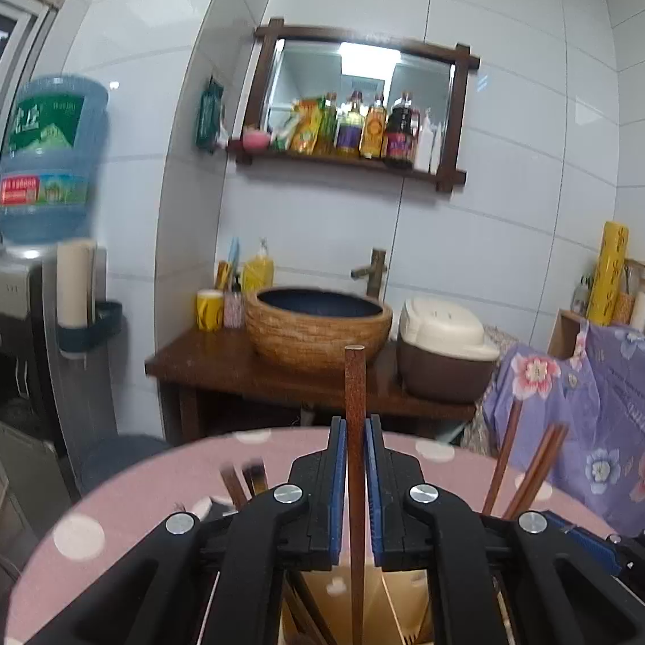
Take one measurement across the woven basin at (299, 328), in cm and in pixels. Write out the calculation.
Physical size: about 34.4 cm
Opposite edges: (246, 327), (389, 332)
Size in the image = sqrt((389 - 246)^2 + (332 - 327)^2) = 143 px
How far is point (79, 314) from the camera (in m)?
0.54
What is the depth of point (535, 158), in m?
1.03
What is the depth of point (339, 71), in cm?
93.6
